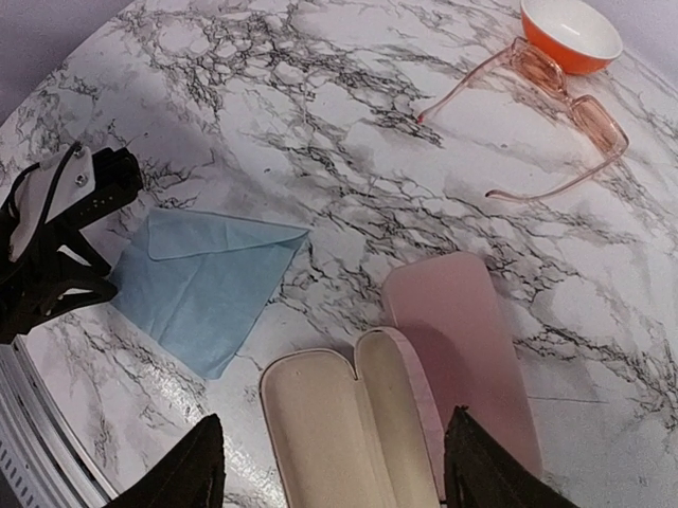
Does the spot at pixel [52, 41] sit beyond the 80 centimeters mark from the camera?
a. No b. Yes
a.

Does the spot at pixel [338, 95] sit beyond the 10 centimeters mark from the camera?
a. Yes b. No
a.

Does the spot at pixel [545, 458] sit beyond the 12 centimeters mark from the camera?
a. Yes b. No
a.

Does the spot at pixel [421, 216] sit beyond the 50 centimeters mark from the camera?
a. No b. Yes
a.

